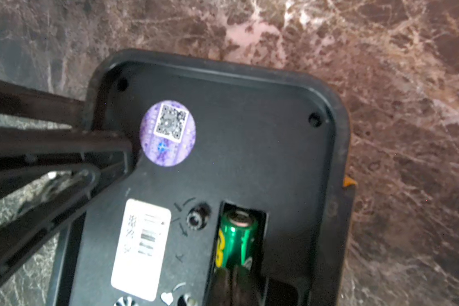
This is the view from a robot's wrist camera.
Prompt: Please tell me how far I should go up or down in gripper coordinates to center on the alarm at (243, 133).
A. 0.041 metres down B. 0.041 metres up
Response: B.

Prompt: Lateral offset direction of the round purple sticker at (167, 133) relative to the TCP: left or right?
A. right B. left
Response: B.

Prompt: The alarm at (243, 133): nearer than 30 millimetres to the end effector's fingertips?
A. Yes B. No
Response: B.

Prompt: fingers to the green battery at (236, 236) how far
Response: 0.015 metres

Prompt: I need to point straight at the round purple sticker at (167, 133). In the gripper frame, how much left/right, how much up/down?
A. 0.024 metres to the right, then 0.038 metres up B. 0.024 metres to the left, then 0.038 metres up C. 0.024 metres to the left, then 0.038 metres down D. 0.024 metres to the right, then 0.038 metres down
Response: B.

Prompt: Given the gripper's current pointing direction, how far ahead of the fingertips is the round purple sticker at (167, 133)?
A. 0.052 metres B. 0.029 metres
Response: B.

